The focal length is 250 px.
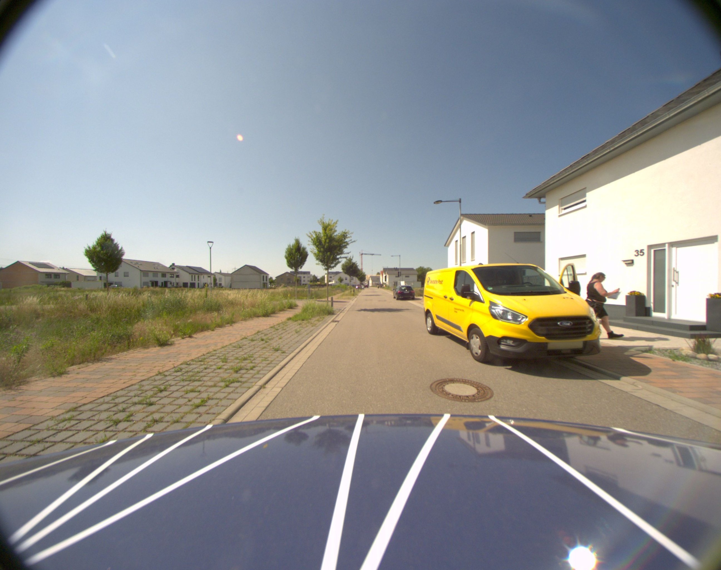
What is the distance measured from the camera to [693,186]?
6.67 metres

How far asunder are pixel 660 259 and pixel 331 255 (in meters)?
13.9

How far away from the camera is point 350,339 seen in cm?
806

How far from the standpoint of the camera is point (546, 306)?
172 inches

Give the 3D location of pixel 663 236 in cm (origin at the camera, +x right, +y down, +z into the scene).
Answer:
(875, -149, 734)

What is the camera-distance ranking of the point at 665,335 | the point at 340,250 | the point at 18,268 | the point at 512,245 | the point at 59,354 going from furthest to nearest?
the point at 18,268 > the point at 512,245 > the point at 340,250 > the point at 665,335 > the point at 59,354

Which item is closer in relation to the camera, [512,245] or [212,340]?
[212,340]

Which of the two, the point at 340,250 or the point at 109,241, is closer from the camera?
the point at 340,250

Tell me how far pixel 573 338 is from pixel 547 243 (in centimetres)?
1032

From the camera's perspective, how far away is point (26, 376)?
4.03 metres

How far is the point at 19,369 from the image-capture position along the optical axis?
4.44m

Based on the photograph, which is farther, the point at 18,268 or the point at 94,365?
the point at 18,268

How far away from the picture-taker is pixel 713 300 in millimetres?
6086

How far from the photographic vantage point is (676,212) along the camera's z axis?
7.02m

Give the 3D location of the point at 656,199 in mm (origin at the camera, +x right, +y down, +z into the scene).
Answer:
(8741, -2618, 7525)

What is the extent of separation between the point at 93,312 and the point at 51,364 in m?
13.7

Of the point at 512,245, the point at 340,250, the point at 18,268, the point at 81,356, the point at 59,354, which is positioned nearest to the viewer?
the point at 81,356

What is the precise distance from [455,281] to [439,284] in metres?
1.06

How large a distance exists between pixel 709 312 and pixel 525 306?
19.1 feet

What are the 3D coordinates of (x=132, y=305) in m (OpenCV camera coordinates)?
(-13.56, 1.05, 14.96)

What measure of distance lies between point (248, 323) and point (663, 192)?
1463cm

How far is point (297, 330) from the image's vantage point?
31.2 feet

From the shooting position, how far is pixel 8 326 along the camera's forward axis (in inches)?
491
